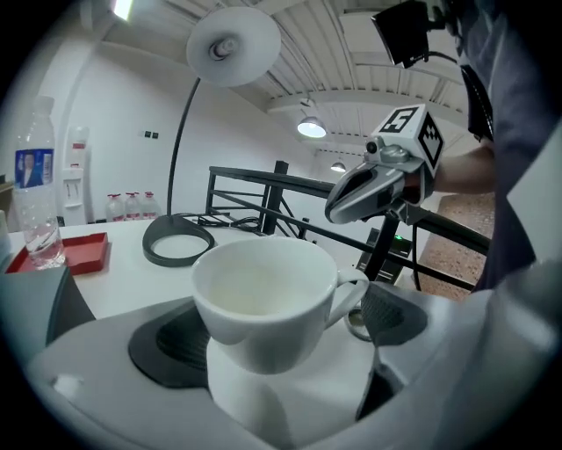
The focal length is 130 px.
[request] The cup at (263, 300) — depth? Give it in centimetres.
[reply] 11.4 centimetres
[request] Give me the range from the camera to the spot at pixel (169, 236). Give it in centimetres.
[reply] 24.1 centimetres
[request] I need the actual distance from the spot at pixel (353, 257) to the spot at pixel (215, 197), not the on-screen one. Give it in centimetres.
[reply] 396.7 centimetres
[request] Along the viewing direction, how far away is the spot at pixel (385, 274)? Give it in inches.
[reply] 118.6 inches
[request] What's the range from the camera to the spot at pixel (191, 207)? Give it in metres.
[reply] 2.176 metres
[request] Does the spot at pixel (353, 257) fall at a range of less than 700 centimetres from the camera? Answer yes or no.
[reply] yes
